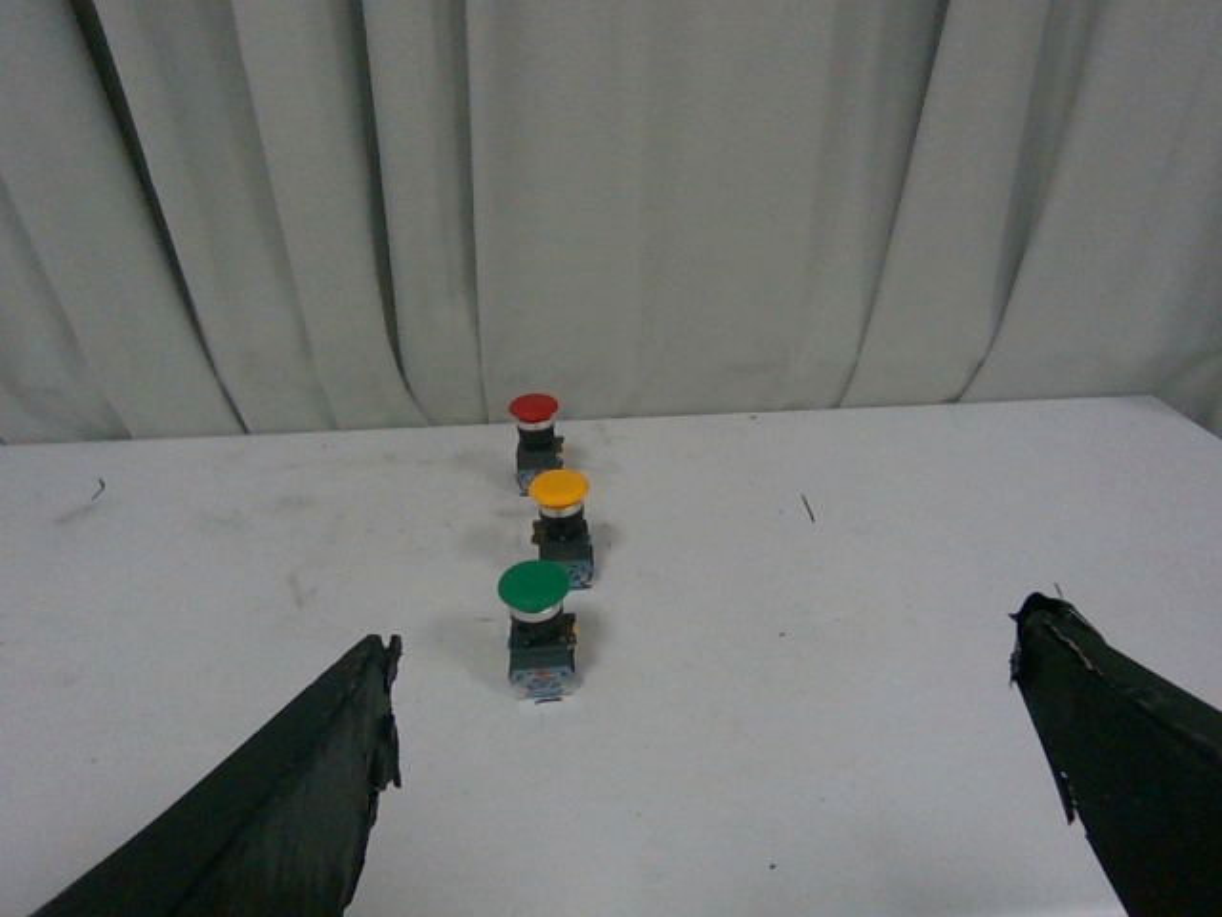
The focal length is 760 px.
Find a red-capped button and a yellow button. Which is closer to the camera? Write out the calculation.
Red-capped button: at (531, 409), depth ≈ 58.2 cm
Yellow button: at (562, 488), depth ≈ 48.0 cm
Comparison: 48.0 < 58.2
Answer: yellow button
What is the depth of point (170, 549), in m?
0.562
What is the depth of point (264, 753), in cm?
7.6
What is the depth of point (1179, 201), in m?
0.604
